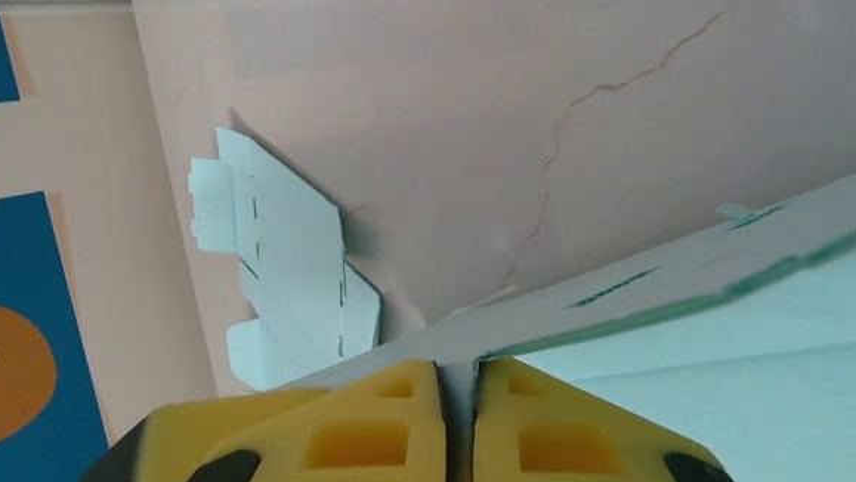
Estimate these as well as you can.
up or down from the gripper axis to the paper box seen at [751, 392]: down
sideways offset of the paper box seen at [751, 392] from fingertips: right: 3.5 in
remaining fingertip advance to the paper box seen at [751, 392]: 2.3 in
